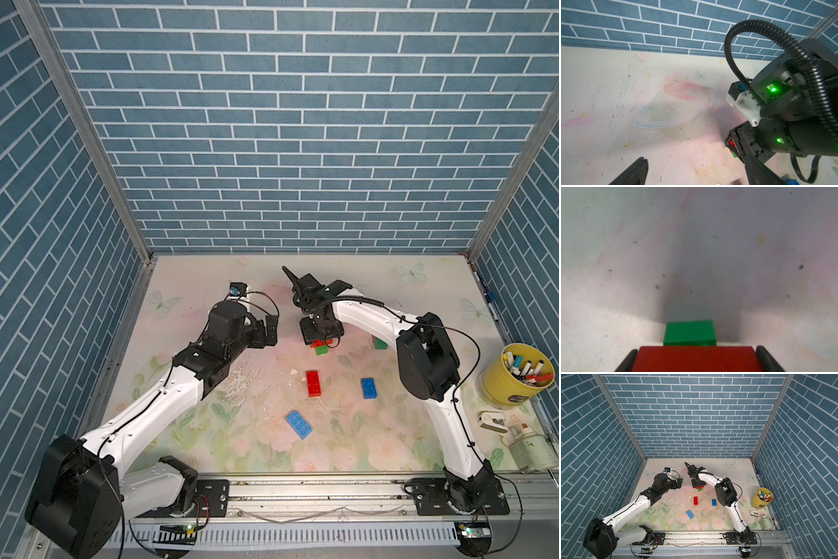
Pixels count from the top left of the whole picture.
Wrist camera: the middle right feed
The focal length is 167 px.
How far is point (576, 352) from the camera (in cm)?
12.0
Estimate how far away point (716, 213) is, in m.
0.101
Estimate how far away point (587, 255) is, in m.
0.105
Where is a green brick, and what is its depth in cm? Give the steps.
Pixel: (689, 333)
Edge pixels: (665, 334), (715, 332)
Size in the image = sqrt((715 - 665)^2 + (334 - 332)^2) = 50 px
True size ≈ 3.2 cm
Distance = focal length * true size / size in the image = 167 * 3.2 / 50 = 10.7 cm
